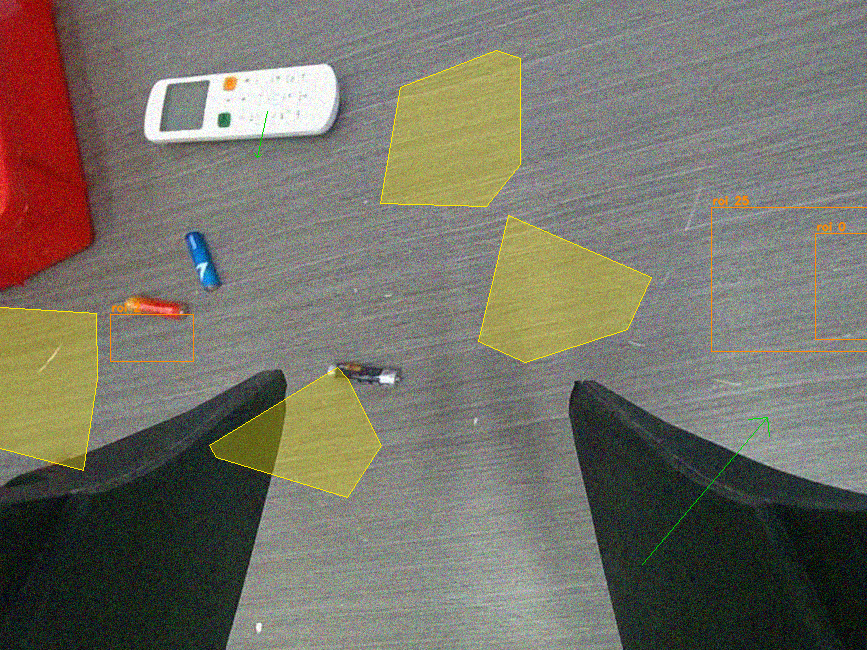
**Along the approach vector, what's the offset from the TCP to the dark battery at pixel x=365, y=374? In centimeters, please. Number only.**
9.2

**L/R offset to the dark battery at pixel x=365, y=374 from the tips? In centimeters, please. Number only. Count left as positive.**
+3.8

